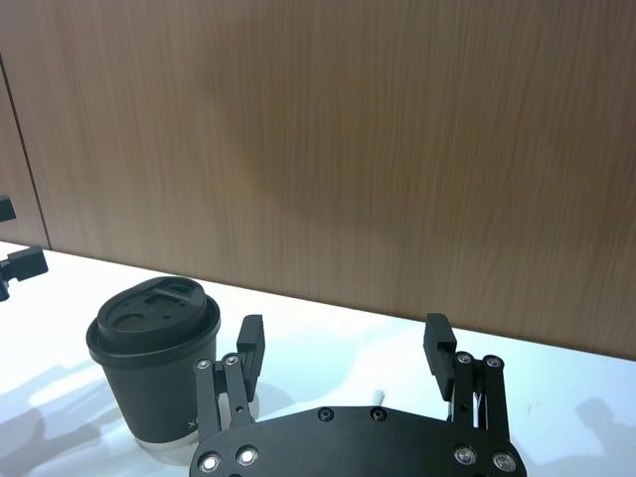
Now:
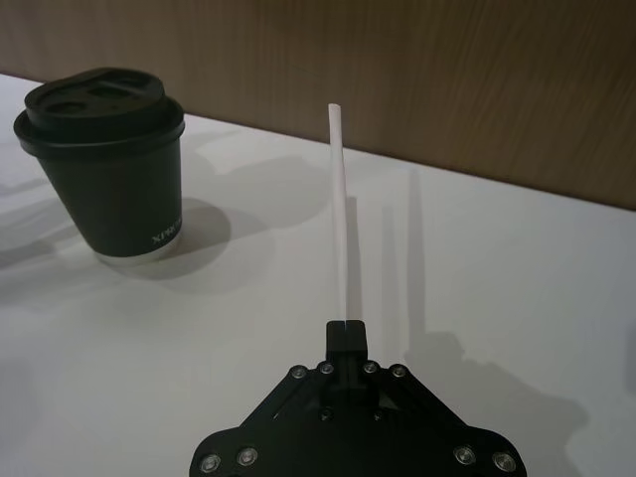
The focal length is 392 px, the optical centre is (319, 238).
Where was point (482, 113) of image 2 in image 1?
[483, 278]
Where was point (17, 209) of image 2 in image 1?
[70, 391]
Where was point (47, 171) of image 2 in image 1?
[108, 376]
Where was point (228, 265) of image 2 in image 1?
hidden
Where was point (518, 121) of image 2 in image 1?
[517, 284]
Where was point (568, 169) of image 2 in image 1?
[576, 324]
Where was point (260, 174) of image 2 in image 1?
[286, 343]
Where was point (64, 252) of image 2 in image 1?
[107, 437]
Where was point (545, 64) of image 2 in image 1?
[530, 237]
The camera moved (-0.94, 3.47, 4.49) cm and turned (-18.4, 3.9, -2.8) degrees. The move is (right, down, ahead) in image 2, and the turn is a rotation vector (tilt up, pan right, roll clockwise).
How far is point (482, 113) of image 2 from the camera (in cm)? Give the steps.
Same point in image 1: (483, 278)
Lens distortion: small
Corrected for the turn = (483, 278) rotated by (18.4, -3.9, 2.8) degrees = (456, 159)
Disparity in y = 159 - 113 = 46 px
Pixels from centre = 159 - 238 = -79 px
Depth = (focal length * move down - pixels from centre * move ahead) / disparity = (392 * 3.47 - (-79) * 4.49) / 46 = (1360.24 - (-354.71)) / 46 = 1714.95 / 46 = 37.3 cm
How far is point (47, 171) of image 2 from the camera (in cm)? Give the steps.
Same point in image 1: (108, 376)
Lens distortion: small
Corrected for the turn = (108, 376) rotated by (18.4, -3.9, 2.8) degrees = (81, 237)
Disparity in y = 237 - 171 = 66 px
Pixels from centre = 237 - 238 = -1 px
Depth = (focal length * move down - pixels from centre * move ahead) / disparity = (392 * 3.47 - (-1) * 4.49) / 66 = (1360.24 - (-4.49)) / 66 = 1364.73 / 66 = 20.7 cm
